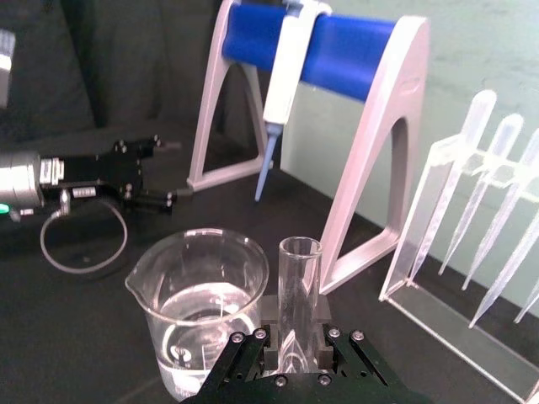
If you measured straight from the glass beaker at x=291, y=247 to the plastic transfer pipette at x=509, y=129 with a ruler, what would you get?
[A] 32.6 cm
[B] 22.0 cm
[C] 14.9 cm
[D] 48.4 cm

[B] 22.0 cm

